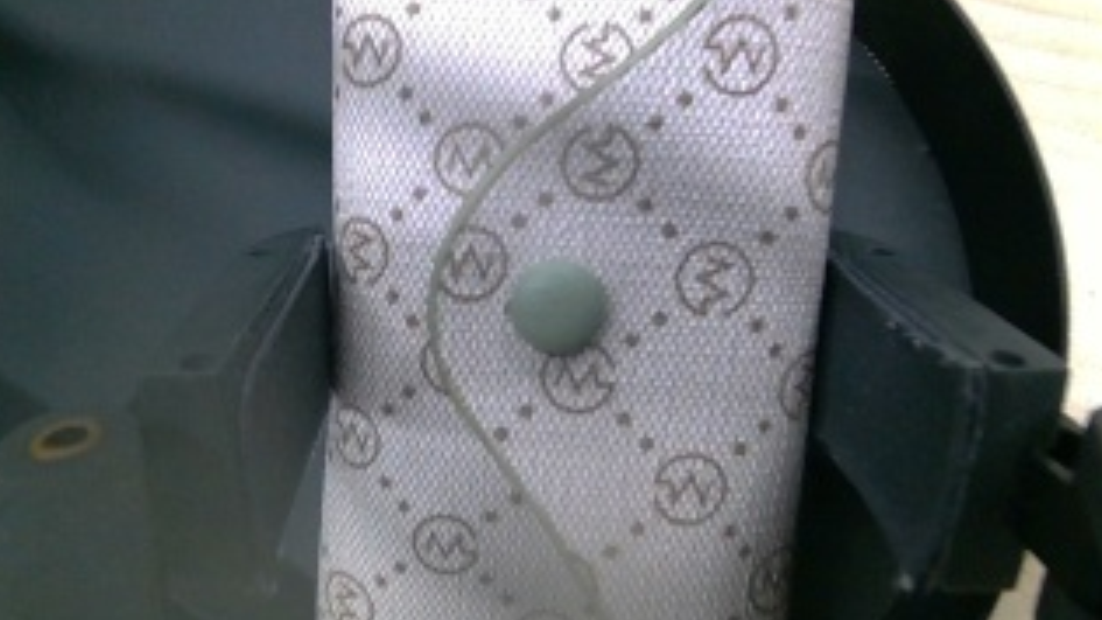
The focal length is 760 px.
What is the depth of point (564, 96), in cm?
7.4
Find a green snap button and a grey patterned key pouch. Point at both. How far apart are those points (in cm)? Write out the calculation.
Green snap button: pixel (557, 302), depth ≈ 7.4 cm
Grey patterned key pouch: pixel (589, 92), depth ≈ 7.2 cm
Offset in the image plane ≈ 2.0 cm
Depth offset = 7.4 - 7.2 = 0.2 cm
Total distance = sqrt(offset in the image plane^2 + depth offset^2) = sqrt(2.0^2 + 0.2^2) = 2.0 cm
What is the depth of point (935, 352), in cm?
6.6
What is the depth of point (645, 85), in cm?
7.1
